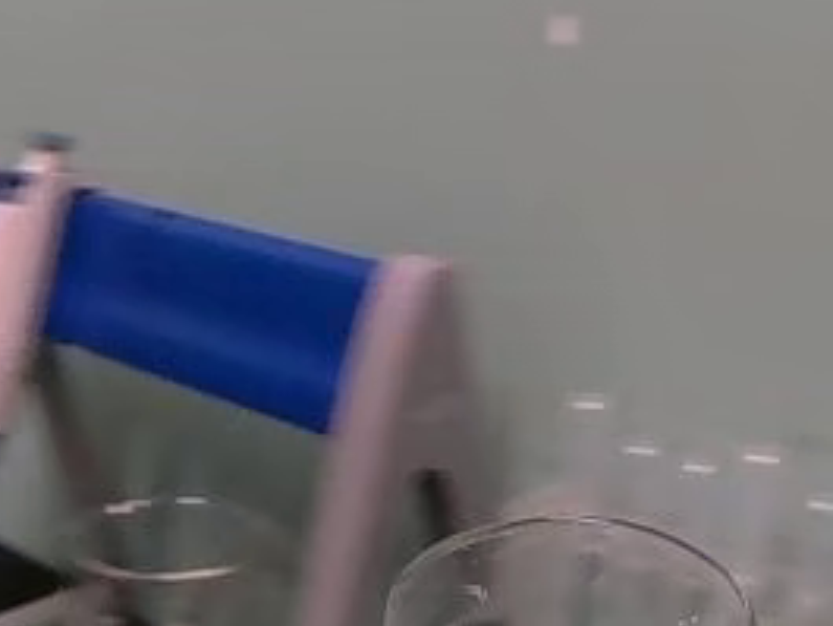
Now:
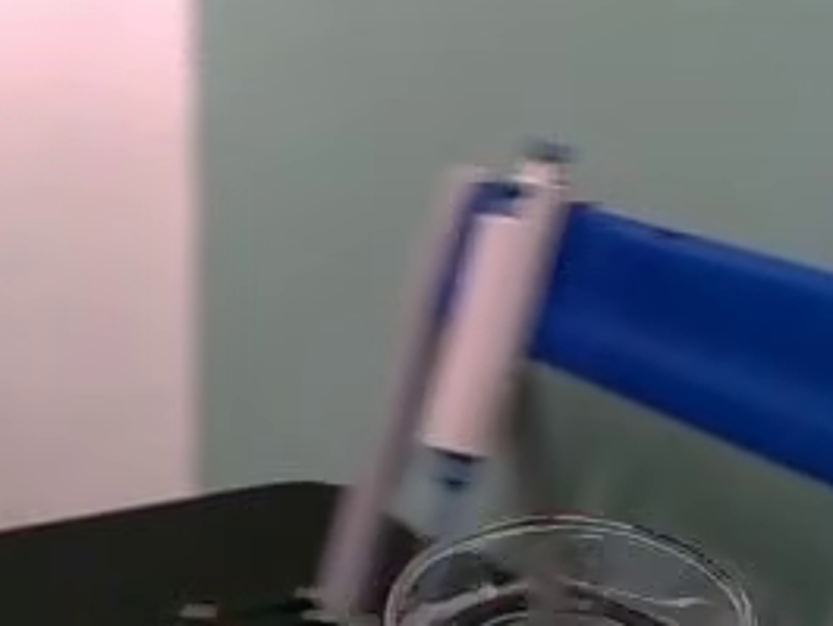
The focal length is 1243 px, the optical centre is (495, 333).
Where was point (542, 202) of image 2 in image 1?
[45, 189]
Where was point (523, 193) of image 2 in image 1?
[26, 181]
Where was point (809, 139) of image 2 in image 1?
[298, 126]
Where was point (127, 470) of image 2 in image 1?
out of view
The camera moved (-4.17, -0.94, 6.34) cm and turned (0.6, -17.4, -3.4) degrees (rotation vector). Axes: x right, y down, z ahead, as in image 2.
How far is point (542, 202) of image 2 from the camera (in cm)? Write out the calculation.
Same point in image 1: (45, 189)
Lens distortion: small
Corrected for the turn = (45, 189) rotated by (-0.6, 17.4, 3.4) degrees = (449, 196)
Parallax in x = 449 - 542 = -93 px
Pixels from centre = 449 - 495 = -46 px
Depth = (focal length * move right - pixels from centre * move ahead) / parallax = (1243 * (-4.17) - (-46) * 6.34) / (-93) = (-5183.31 - (-291.64)) / (-93) = -4891.67 / (-93) = 52.6 cm
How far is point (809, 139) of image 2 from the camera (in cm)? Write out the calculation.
Same point in image 1: (298, 126)
Lens distortion: small
Corrected for the turn = (298, 126) rotated by (-0.6, 17.4, 3.4) degrees = (691, 139)
Parallax in x = 691 - 809 = -118 px
Pixels from centre = 691 - 495 = 196 px
Depth = (focal length * move right - pixels from centre * move ahead) / parallax = (1243 * (-4.17) - 196 * 6.34) / (-118) = (-5183.31 - 1242.64) / (-118) = -6425.95 / (-118) = 54.5 cm
